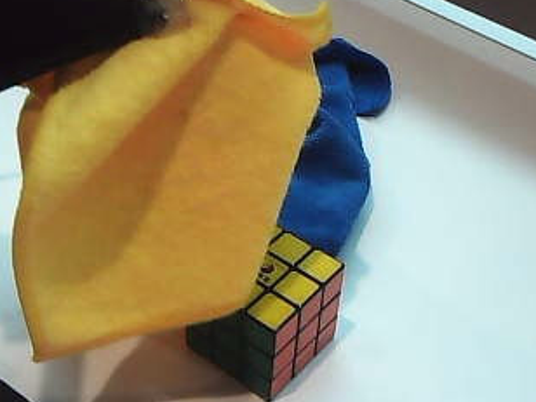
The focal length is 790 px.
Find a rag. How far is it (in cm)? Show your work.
Location: (150, 194)
Edge pixels: (17, 132), (282, 198)
Size in the image = sqrt((282 - 17)^2 + (198 - 132)^2) = 273 px
Real size ≈ 10.7 cm
Depth = focal length * real size / size in the image = 790 * 10.7 / 273 = 31.0 cm
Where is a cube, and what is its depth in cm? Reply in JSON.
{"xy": [272, 314], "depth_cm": 36.6}
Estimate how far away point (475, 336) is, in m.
0.444
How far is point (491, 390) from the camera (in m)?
0.420
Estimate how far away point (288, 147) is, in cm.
33.0
